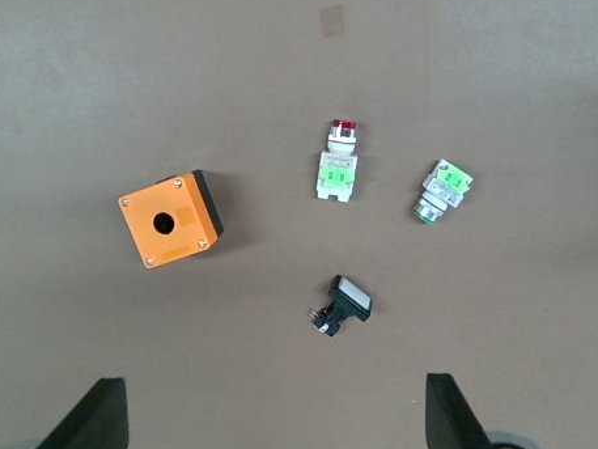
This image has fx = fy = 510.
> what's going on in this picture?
a box with a round hole in it and a few small switch-like parts are spread out on a plain surface, with dark gripper fingers at the bottom edge.
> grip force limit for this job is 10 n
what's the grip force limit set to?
10 n
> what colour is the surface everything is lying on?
greyish brown
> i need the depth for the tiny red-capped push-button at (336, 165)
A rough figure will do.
51 centimetres
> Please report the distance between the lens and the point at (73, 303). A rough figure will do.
60 centimetres
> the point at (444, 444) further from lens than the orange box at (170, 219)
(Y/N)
N
